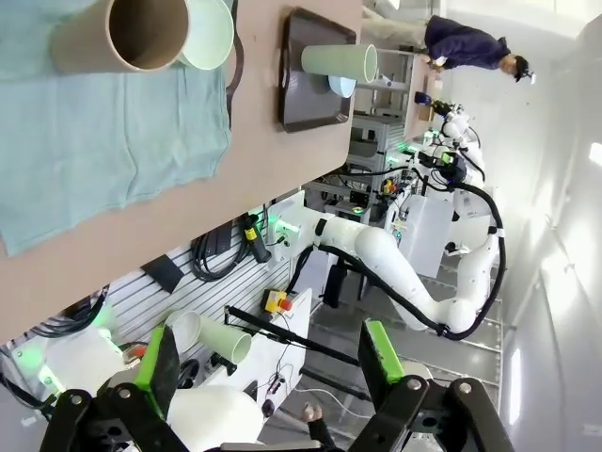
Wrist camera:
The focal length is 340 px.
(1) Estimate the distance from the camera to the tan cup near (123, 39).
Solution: The image puts the tan cup near (123, 39) at a depth of 0.29 m.
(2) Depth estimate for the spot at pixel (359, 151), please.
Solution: The spot at pixel (359, 151) has a depth from the camera of 2.98 m.
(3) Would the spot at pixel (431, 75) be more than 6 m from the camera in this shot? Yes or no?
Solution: no
